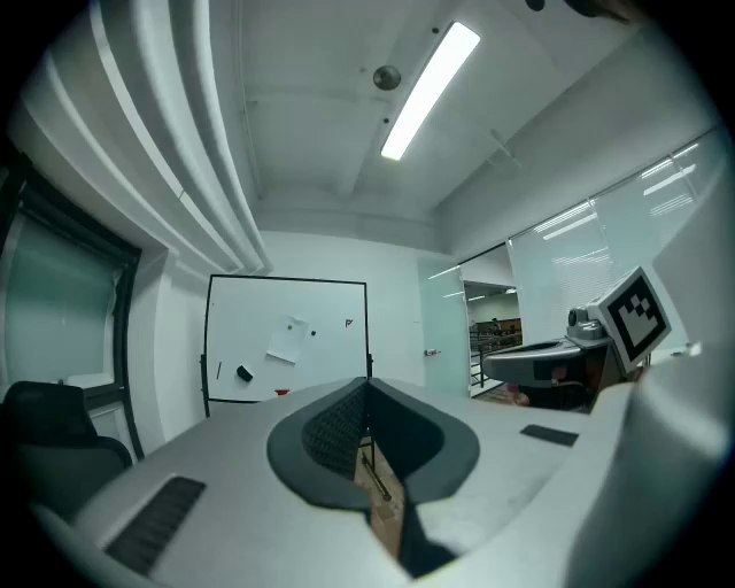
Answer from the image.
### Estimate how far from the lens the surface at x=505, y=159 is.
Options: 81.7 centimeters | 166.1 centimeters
166.1 centimeters

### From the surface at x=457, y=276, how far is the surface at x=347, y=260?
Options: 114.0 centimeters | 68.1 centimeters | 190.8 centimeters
190.8 centimeters

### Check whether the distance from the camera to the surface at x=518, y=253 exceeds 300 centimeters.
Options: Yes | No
No

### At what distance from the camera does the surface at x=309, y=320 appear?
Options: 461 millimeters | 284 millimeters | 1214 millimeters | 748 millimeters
1214 millimeters

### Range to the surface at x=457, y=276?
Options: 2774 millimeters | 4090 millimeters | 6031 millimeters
2774 millimeters

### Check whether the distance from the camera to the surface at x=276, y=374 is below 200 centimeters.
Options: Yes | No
Yes

